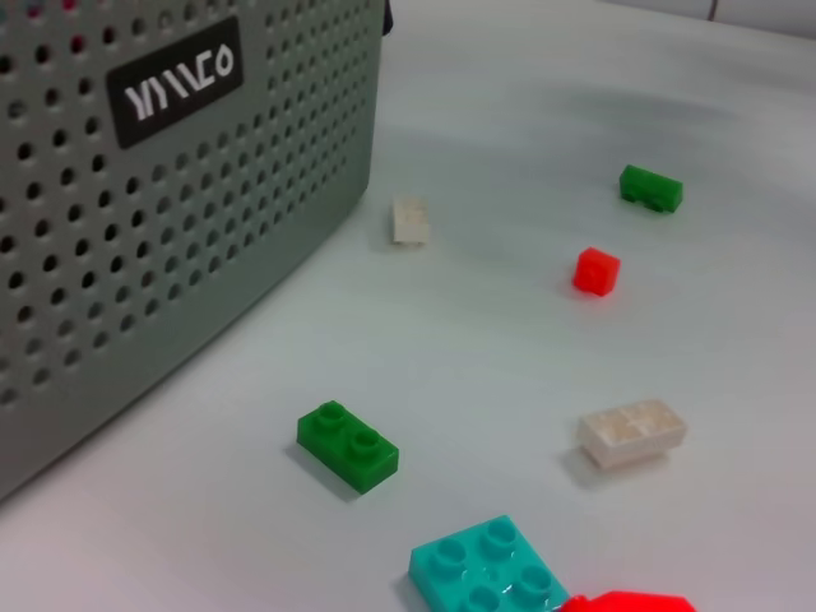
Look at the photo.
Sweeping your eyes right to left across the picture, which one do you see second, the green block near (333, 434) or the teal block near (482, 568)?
the green block
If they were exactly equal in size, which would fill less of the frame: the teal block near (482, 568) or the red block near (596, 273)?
the red block
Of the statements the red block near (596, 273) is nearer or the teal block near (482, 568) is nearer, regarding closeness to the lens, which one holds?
the teal block is nearer
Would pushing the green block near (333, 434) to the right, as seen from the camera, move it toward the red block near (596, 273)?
yes
